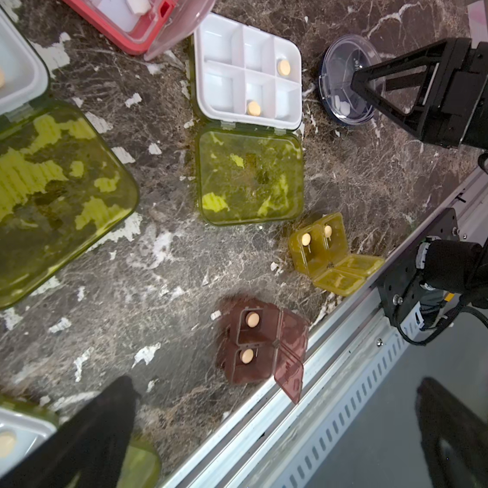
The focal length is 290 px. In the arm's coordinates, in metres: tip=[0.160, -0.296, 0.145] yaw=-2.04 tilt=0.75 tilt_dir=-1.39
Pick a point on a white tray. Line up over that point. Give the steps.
White tray: pixel (248, 75)
Where the gripper would land: (157, 296)
Error right in the picture: about 0.060 m
Error up in the picture: about 0.148 m
Picture right, in the arm's axes = (cos(yaw), sin(yaw)) = (cos(-2.04), sin(-2.04)) = (-0.452, -0.892)
Picture up, in the arm's axes = (-sin(yaw), cos(yaw)) = (0.892, -0.452)
Move = error right * picture right + error up * picture up = 0.060 * (-0.452, -0.892) + 0.148 * (0.892, -0.452) = (0.105, -0.120) m
Goal = tip + move = (0.160, -0.296) + (0.105, -0.120) = (0.265, -0.416) m
Length of the move = sqrt(0.105^2 + (-0.120)^2) = 0.159 m
Lined up already (within 0.02 m)? 0.159 >= 0.02, so no
